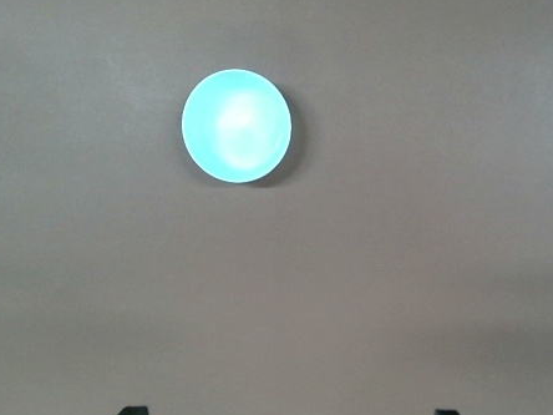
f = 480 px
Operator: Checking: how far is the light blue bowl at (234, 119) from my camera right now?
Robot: 55.2 cm
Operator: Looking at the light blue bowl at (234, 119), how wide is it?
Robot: 11.9 cm
